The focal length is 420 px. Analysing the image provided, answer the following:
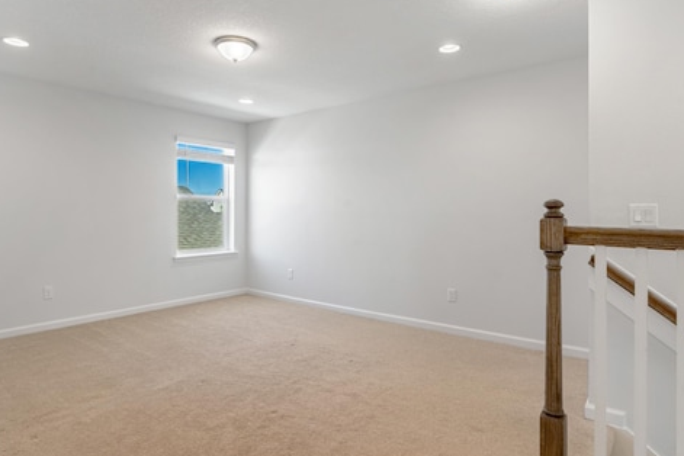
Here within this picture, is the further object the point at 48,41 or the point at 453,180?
the point at 453,180

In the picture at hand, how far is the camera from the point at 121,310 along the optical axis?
4603mm

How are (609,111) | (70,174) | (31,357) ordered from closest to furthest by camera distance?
1. (609,111)
2. (31,357)
3. (70,174)

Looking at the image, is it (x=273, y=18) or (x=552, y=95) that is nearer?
(x=273, y=18)

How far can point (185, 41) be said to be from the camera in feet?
9.89

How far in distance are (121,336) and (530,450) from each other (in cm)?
346

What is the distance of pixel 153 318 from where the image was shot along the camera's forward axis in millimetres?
4515

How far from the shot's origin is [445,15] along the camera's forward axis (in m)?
2.62

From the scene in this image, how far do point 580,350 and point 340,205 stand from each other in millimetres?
2716

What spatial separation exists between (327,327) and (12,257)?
3042mm

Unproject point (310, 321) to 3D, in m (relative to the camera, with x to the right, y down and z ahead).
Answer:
(-0.34, 0.99, 4.51)

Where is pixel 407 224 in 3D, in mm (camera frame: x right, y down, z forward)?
(677, -46, 4398)

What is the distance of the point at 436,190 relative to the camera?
4188 millimetres

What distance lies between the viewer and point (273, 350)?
3.56 metres

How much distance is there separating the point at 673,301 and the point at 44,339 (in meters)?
4.71

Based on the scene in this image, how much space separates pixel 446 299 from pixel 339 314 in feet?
4.28

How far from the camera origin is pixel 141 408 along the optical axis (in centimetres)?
253

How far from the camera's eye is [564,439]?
1426 millimetres

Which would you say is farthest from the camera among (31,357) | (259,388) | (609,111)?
(31,357)

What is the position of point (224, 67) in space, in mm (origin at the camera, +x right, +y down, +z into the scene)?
(-1035, -1414, 3597)

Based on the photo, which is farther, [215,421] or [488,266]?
[488,266]

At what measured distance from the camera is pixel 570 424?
2.36 metres

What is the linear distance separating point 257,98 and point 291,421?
339cm
